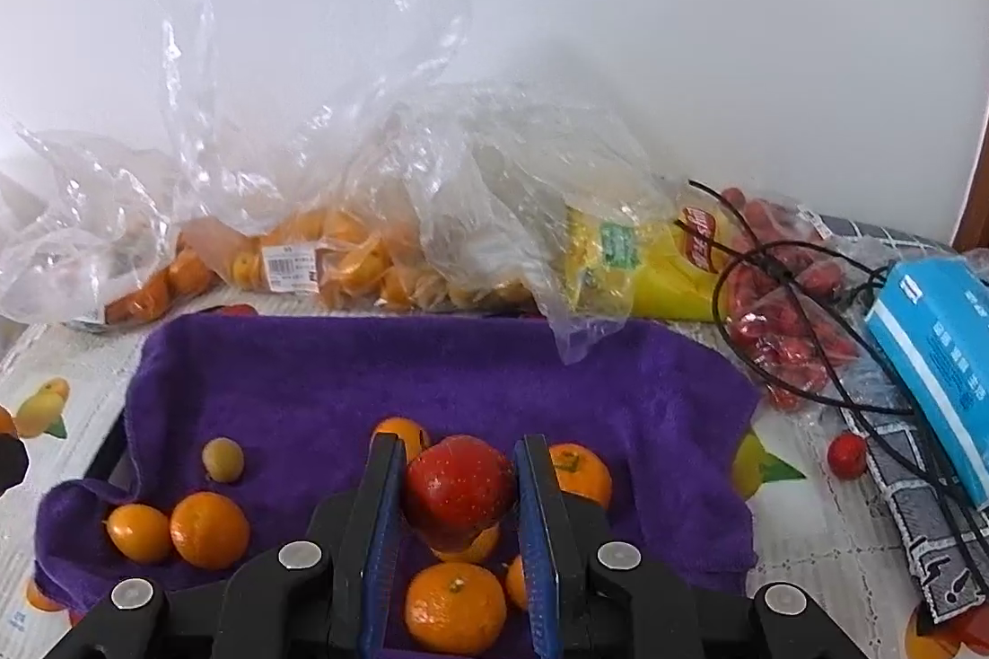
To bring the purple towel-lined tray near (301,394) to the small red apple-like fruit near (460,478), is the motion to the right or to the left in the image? Right
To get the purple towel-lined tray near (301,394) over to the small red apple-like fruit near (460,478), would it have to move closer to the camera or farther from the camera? Closer
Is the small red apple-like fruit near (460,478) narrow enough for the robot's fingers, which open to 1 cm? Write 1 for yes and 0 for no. 0
